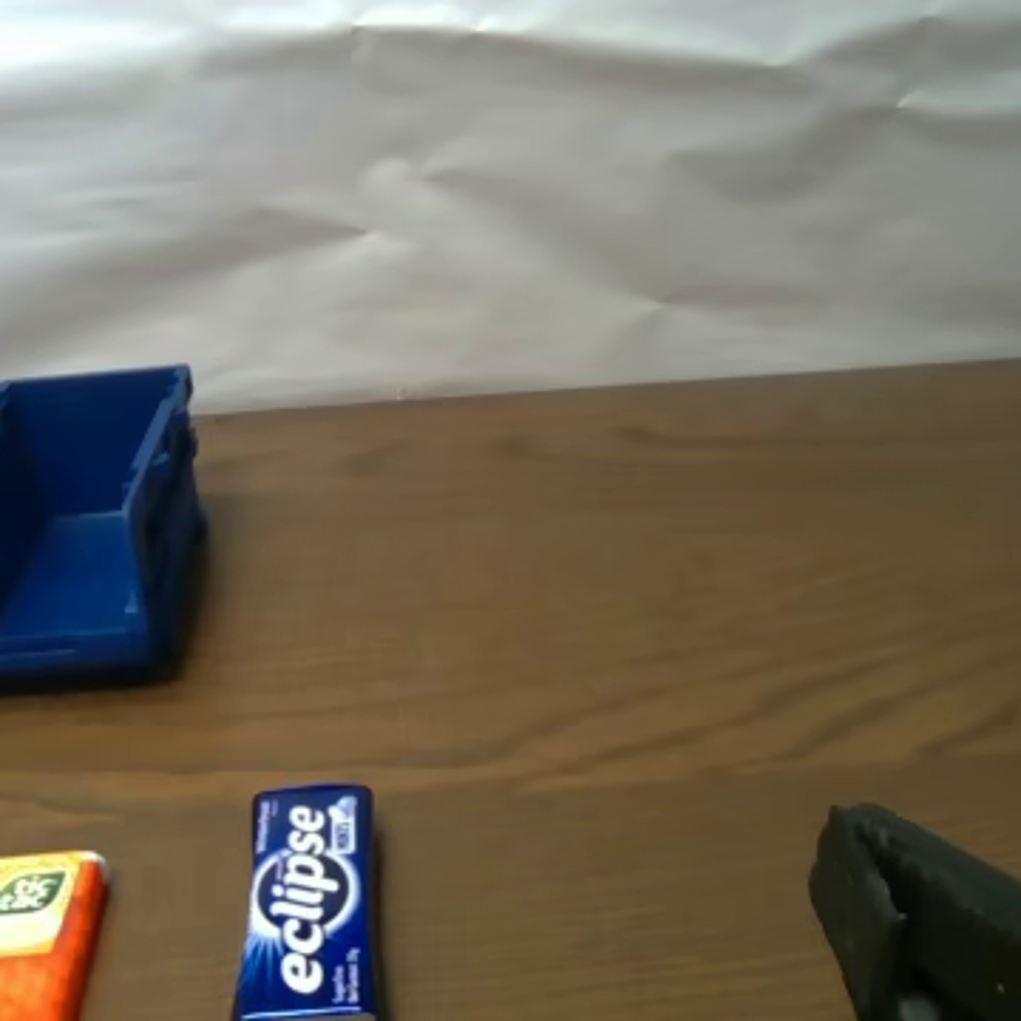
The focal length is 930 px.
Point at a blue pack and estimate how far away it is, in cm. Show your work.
Pixel: (313, 962)
Endpoints: (250, 903), (372, 903)
Size in the image = 372 − 250 = 122 px
Real size ≈ 3.5 cm
Depth = focal length × real size / size in the image = 930 × 3.5 / 122 = 26.7 cm
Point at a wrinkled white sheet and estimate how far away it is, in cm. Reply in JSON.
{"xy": [344, 199], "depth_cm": 55.2}
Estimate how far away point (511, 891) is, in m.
0.288
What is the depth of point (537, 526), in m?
0.475
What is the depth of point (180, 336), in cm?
58.9
